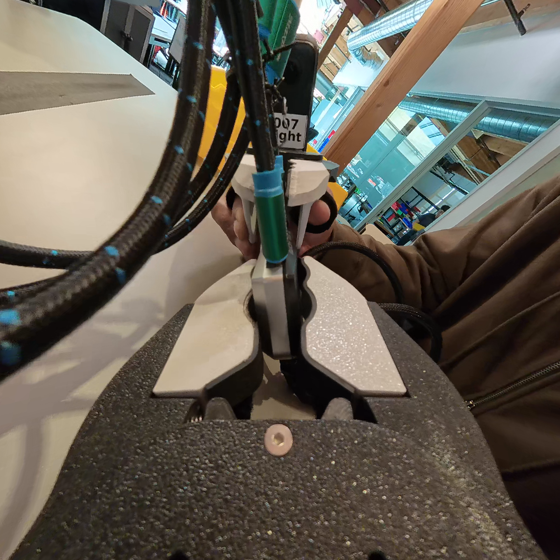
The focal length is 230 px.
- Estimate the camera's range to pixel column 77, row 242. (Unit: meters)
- Its depth is about 0.166 metres.
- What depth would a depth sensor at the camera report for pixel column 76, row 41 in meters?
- Around 0.384 metres.
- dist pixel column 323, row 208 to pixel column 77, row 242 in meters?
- 0.179 metres or so.
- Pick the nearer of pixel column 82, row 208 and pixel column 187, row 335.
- Pixel column 187, row 335, by the look of it.
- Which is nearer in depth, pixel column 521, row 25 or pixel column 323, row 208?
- The nearer one is pixel column 323, row 208.
